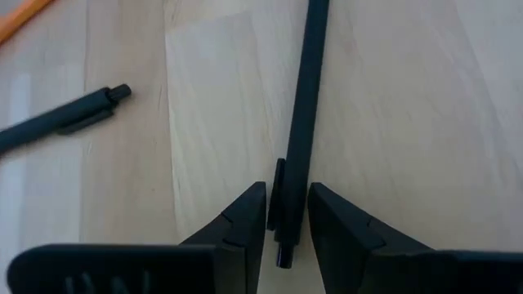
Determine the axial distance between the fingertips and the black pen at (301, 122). Approx. 12 millimeters.
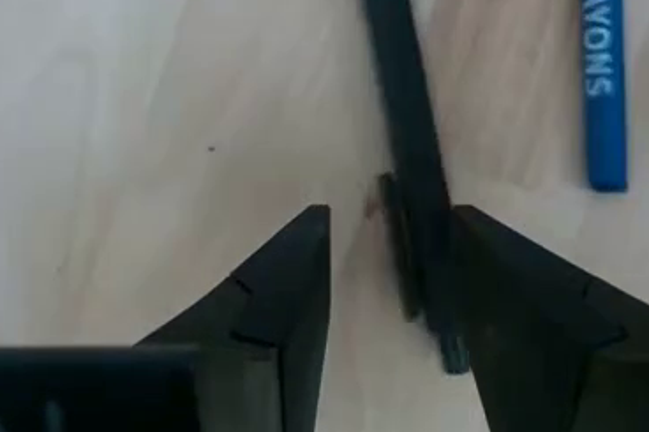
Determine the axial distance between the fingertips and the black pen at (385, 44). Approx. 19 millimeters.
